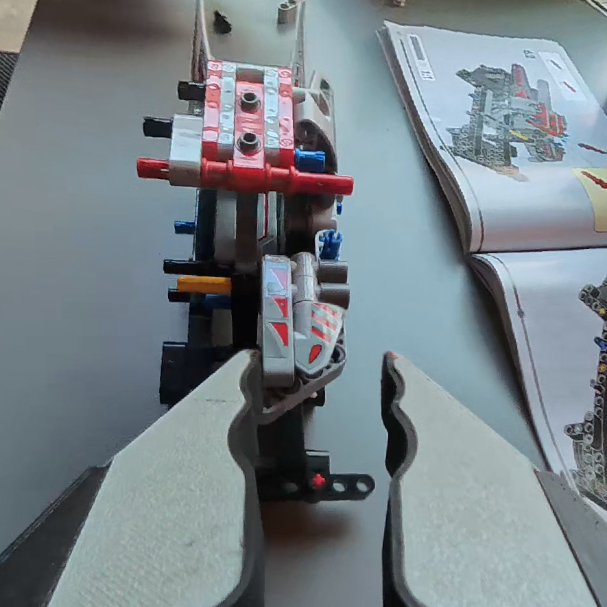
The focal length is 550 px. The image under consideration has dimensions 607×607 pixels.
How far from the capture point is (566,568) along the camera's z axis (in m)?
0.069

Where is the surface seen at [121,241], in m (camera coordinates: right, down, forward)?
(-0.078, -0.022, 0.255)

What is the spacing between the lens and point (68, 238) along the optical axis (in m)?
0.254

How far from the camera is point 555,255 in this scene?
26.3 cm

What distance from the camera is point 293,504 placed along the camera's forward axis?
18.4 centimetres

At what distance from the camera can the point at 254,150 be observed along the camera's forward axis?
15.0 centimetres

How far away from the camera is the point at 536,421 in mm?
213

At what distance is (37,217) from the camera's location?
26.0 centimetres

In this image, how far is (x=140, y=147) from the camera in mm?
298

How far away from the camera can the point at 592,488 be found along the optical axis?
0.649 feet
